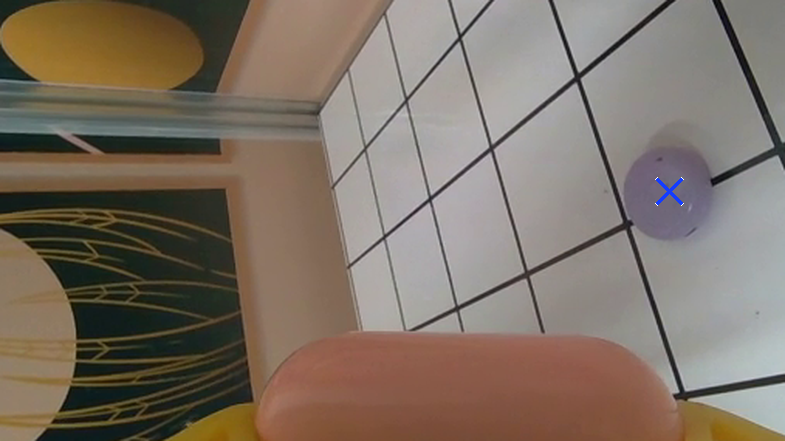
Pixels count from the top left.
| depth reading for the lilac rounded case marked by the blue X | 0.311 m |
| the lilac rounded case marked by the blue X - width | 0.047 m |
